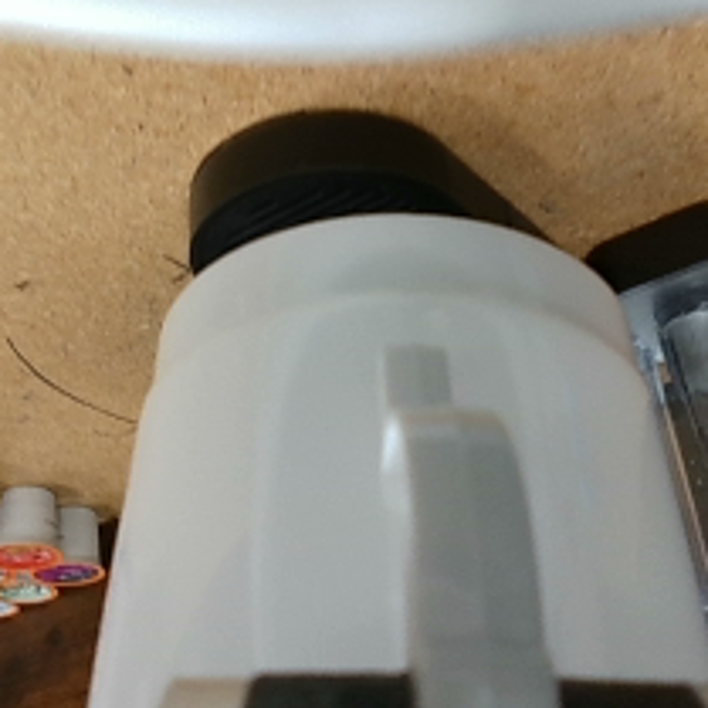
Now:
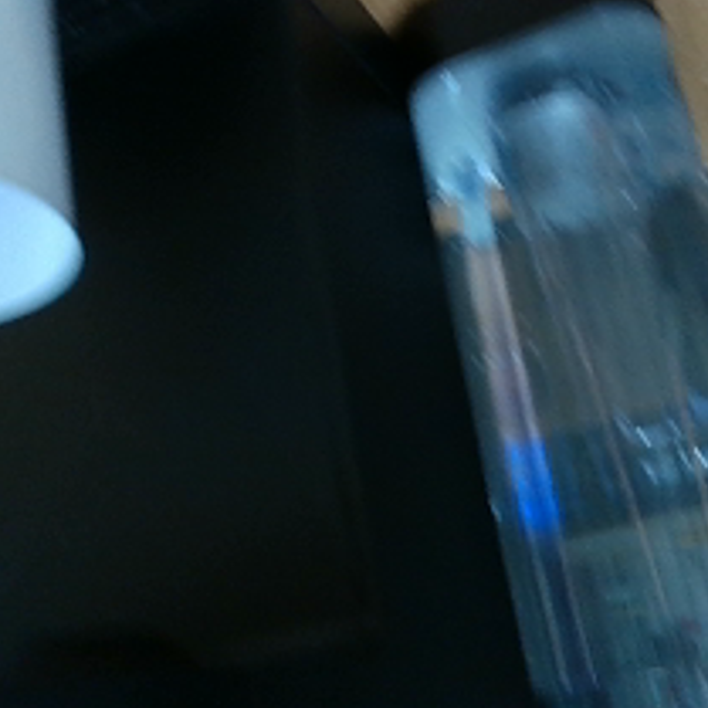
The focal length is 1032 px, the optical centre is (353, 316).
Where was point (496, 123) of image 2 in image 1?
[662, 329]
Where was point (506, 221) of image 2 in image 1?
[669, 387]
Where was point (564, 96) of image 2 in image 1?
[706, 312]
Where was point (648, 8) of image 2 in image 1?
out of view
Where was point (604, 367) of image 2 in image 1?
out of view
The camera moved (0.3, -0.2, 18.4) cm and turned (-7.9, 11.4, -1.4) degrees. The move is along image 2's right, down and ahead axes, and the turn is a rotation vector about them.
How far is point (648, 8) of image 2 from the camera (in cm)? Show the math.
Match in image 1: out of view, so can't triangulate
Estimated depth ≈ 29.8 cm
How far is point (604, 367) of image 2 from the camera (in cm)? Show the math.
Match in image 1: out of view, so can't triangulate
Estimated depth ≈ 28.4 cm
